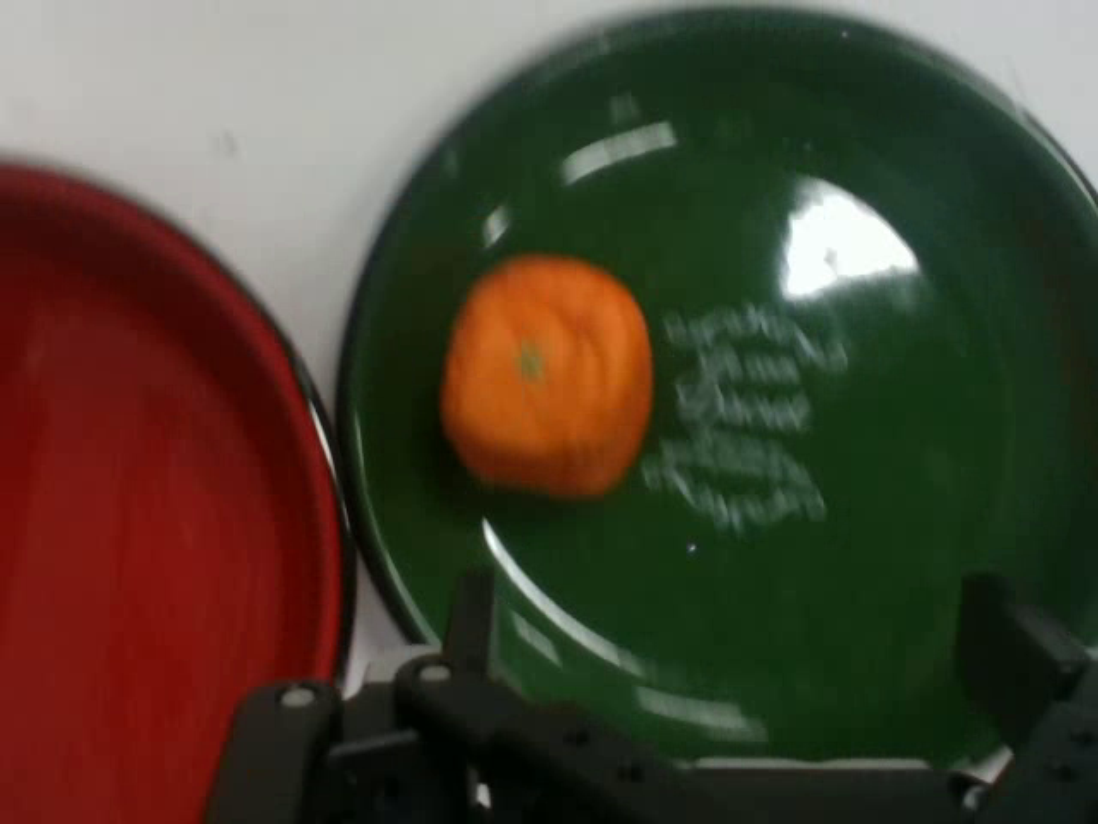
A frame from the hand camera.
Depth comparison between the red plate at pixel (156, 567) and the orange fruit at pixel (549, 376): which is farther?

The red plate.

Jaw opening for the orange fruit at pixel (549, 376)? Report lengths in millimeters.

Roughly 59 mm.

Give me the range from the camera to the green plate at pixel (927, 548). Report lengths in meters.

Roughly 0.304 m.

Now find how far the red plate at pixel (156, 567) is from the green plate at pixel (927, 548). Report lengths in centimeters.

Roughly 22.8 cm.

